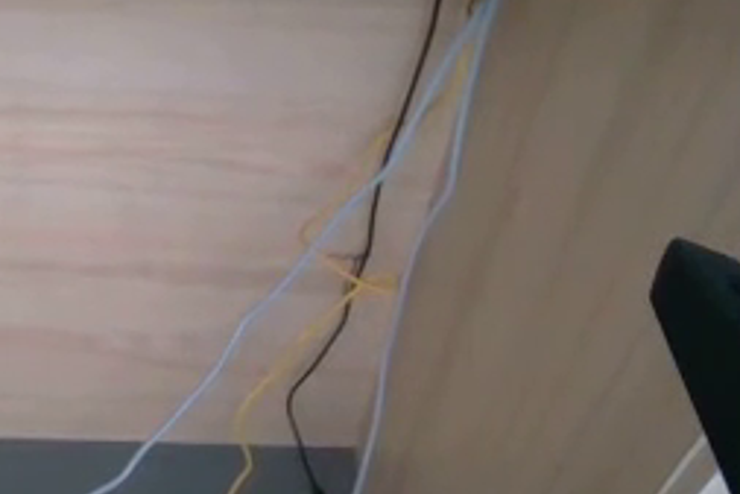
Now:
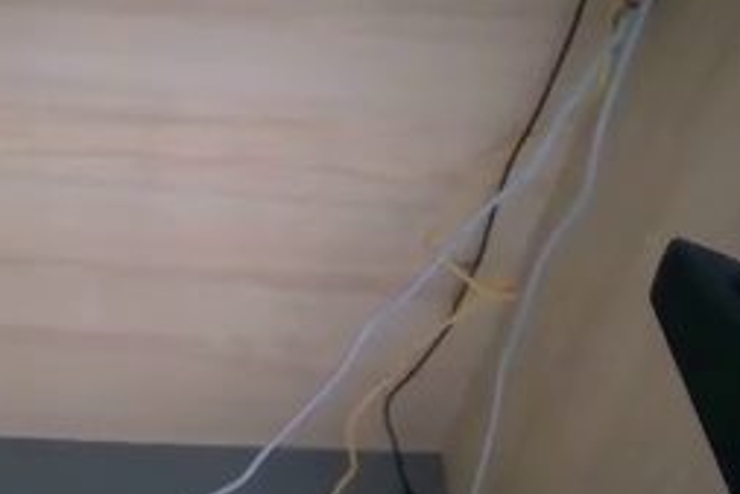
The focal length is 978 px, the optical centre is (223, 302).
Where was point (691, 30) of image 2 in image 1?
[533, 20]
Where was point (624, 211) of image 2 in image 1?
[483, 204]
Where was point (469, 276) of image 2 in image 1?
[351, 269]
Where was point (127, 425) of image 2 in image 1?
[31, 421]
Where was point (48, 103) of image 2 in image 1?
out of view
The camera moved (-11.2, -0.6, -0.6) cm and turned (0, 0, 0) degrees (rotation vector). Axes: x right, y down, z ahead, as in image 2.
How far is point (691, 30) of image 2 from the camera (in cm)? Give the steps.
Same point in image 1: (533, 20)
Lens distortion: small
Without the rotation = (533, 20) rotated by (0, 0, 0) degrees = (533, 20)
Parallax in x = 533 - 691 = -158 px
Pixels from centre = 533 - 223 = 310 px
Depth = (focal length * move right - pixels from centre * move ahead) / parallax = (978 * (-11.2) - 310 * (-0.6)) / (-158) = (-10953.6 - (-186)) / (-158) = -10767.6 / (-158) = 68.1 cm
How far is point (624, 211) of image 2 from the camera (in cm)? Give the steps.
Same point in image 1: (483, 204)
Lens distortion: small
Without the rotation = (483, 204) rotated by (0, 0, 0) degrees = (483, 204)
Parallax in x = 483 - 624 = -141 px
Pixels from centre = 483 - 223 = 260 px
Depth = (focal length * move right - pixels from centre * move ahead) / parallax = (978 * (-11.2) - 260 * (-0.6)) / (-141) = (-10953.6 - (-156)) / (-141) = -10797.6 / (-141) = 76.6 cm
